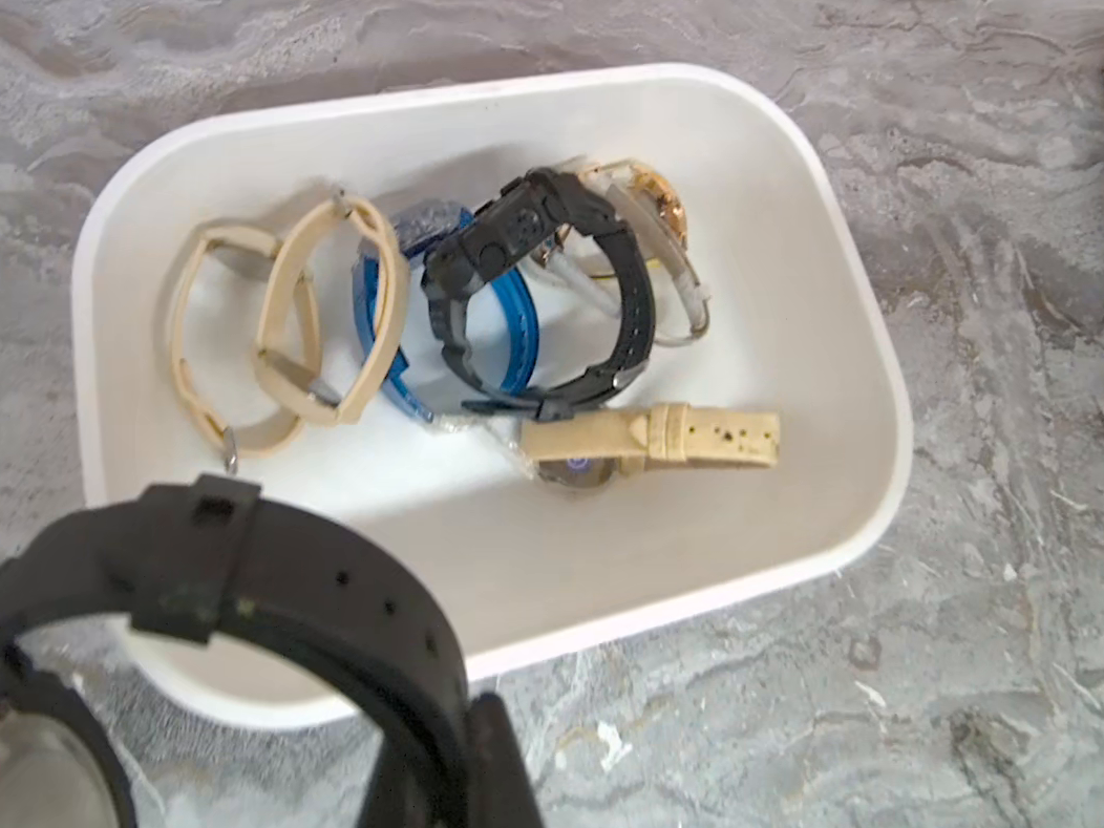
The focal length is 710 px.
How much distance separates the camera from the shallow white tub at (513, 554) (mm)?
Approximately 249 millimeters.

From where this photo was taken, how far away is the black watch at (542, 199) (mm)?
Its depth is about 216 millimeters.

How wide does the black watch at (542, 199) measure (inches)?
Just about 2.8 inches.

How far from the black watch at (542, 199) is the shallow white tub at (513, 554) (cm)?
Estimated: 11.6 centimeters.

